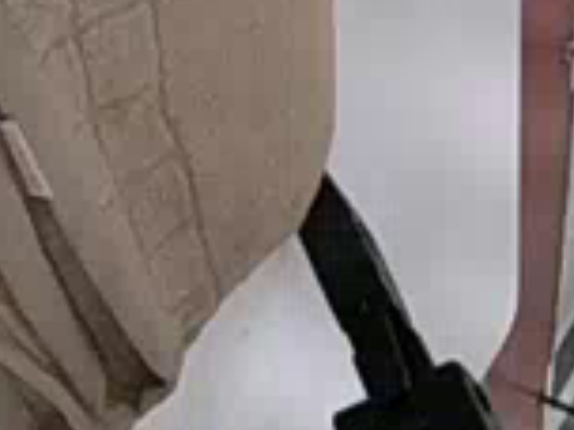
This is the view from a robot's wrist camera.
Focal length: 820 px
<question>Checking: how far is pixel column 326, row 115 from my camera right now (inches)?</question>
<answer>13.7 in from the camera.</answer>
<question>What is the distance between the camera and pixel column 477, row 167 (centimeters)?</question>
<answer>64.9 cm.</answer>
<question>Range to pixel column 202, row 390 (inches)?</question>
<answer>16.9 in or so.</answer>
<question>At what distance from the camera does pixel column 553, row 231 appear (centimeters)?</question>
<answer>421.9 cm from the camera.</answer>
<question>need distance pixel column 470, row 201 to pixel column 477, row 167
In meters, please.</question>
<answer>Approximately 0.029 m.</answer>
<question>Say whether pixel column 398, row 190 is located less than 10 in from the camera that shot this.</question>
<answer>Nope</answer>
